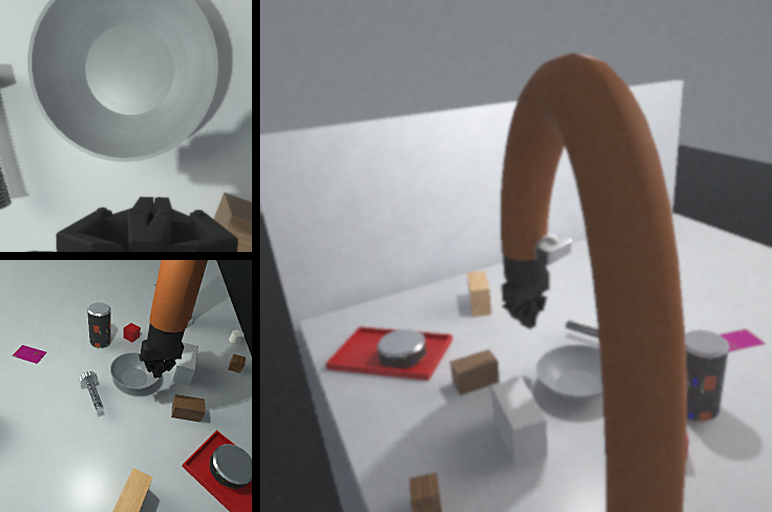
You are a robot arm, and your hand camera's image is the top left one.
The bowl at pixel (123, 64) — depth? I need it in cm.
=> Roughly 24.0 cm from the viewpoint.
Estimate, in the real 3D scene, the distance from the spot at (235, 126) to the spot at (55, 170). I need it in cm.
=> I'd say 16.0 cm.
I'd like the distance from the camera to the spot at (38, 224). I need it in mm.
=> About 281 mm from the camera.
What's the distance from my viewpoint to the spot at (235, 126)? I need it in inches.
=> I'd say 9.2 in.
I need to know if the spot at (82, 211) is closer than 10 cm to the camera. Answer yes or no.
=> No.
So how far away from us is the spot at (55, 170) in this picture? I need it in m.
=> Somewhere near 0.270 m.
